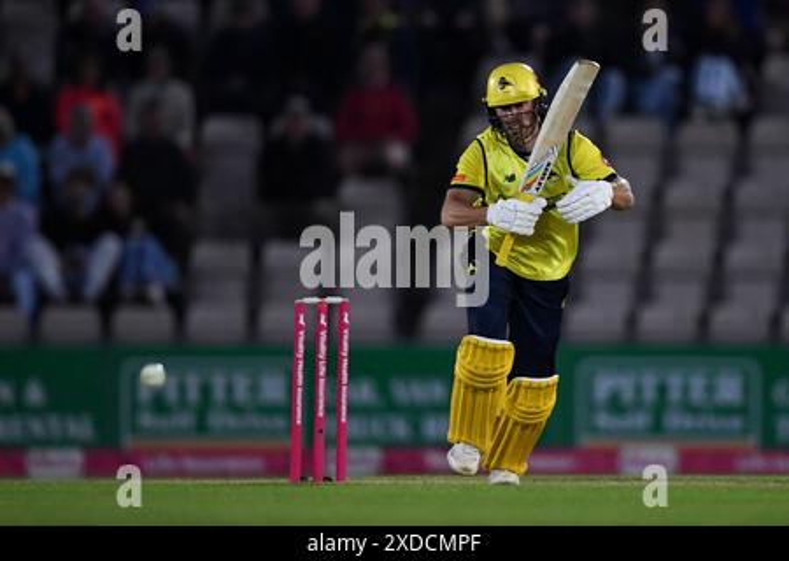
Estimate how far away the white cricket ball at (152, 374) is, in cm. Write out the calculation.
Endpoints: (139, 374), (166, 374)
True size ≈ 14.8 cm
Size in pixels = 166 - 139 = 27 px
Focal length ≈ 2380 px
Distance = focal length × true size / size in pixels = 2380 × 14.8 / 27 = 1304.6 cm
